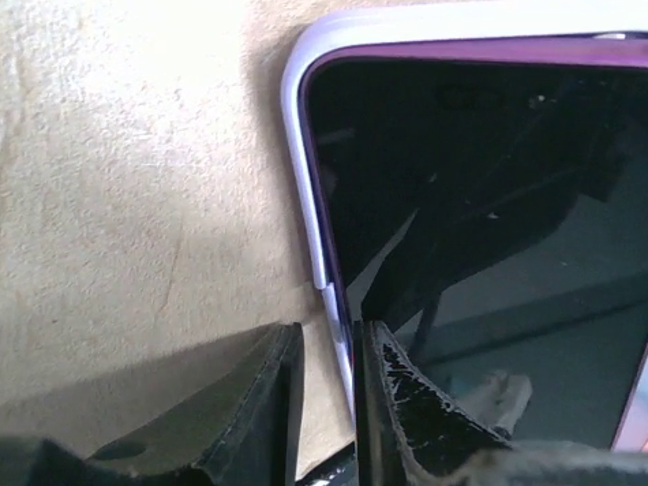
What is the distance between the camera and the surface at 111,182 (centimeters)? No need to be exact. 10 cm
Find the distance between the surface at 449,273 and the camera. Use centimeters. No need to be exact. 13 cm
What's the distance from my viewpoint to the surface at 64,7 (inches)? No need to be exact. 3 in
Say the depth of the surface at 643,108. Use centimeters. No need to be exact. 10 cm
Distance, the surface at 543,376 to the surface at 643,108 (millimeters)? 83 mm
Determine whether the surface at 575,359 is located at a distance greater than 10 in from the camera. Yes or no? No
